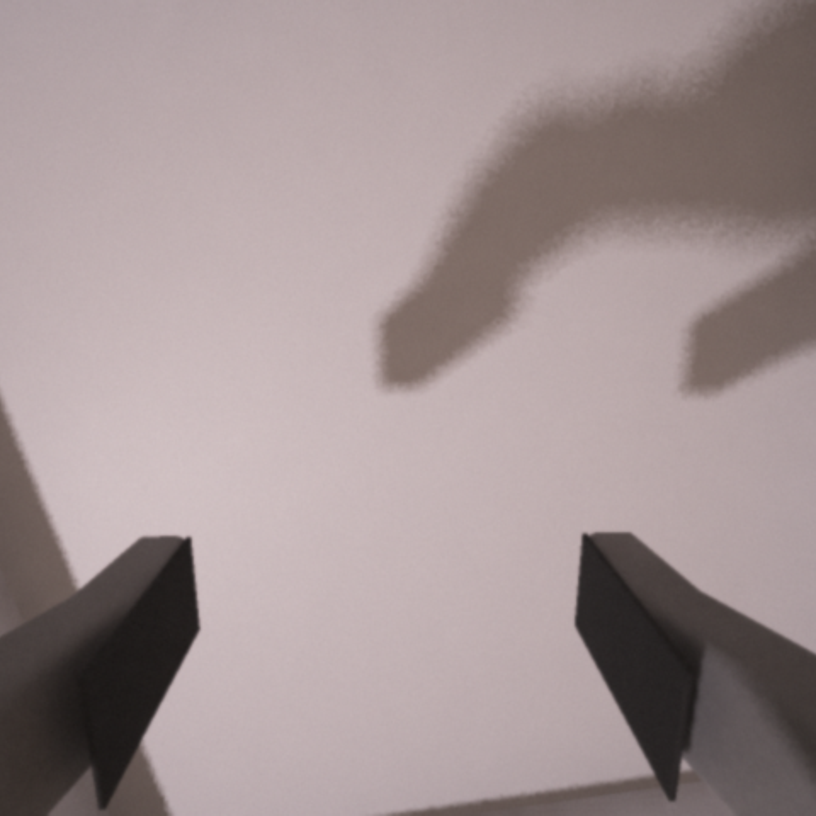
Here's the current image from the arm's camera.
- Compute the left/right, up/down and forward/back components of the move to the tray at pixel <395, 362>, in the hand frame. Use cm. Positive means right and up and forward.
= 0.2, 2.8, 5.6
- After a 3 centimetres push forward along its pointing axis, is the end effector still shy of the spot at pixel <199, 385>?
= Yes
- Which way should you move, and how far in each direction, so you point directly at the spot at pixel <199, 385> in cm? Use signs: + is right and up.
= -4.8, 2.2
